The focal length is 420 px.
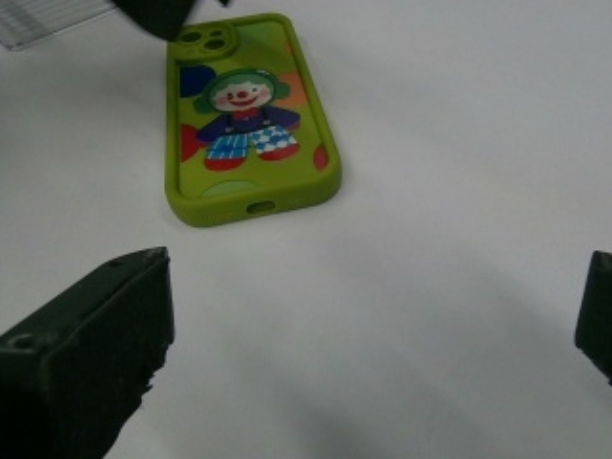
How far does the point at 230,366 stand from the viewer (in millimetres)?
143

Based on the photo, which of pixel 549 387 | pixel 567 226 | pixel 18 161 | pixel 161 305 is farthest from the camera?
pixel 18 161

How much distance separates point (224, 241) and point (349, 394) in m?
0.079

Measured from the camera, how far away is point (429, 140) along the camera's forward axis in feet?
0.653

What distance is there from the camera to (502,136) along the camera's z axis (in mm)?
196

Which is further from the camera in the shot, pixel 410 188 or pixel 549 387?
pixel 410 188

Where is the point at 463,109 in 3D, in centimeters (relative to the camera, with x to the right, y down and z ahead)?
(8.2, -6.2, 21.0)

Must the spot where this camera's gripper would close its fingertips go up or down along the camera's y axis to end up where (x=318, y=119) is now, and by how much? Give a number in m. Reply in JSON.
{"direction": "up", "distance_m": 0.059}

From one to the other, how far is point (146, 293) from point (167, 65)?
0.198 meters

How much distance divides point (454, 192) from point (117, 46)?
23.6cm

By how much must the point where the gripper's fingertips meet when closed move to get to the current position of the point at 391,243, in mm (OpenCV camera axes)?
(18, -1, 54)

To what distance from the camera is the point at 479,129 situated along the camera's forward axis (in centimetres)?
20.1

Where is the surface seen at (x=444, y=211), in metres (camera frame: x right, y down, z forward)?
(0.059, -0.008, 0.173)

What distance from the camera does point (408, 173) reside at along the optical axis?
0.614 feet

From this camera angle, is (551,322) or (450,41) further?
(450,41)

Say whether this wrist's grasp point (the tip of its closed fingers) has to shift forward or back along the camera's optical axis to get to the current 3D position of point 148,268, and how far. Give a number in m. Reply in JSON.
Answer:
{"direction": "back", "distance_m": 0.037}

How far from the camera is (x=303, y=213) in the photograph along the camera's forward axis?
17.9cm

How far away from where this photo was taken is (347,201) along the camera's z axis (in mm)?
181

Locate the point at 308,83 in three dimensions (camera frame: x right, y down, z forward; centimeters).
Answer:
(0.2, -7.6, 21.5)

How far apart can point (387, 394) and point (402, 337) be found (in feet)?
0.067

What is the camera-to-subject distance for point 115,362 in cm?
6.8

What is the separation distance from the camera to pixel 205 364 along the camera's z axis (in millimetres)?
144

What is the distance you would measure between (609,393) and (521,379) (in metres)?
0.027

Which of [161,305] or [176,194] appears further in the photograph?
[176,194]

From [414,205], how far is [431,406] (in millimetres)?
82

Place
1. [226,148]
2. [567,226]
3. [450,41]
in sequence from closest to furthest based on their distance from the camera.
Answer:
[567,226], [226,148], [450,41]

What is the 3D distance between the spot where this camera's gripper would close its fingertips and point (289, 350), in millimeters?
52
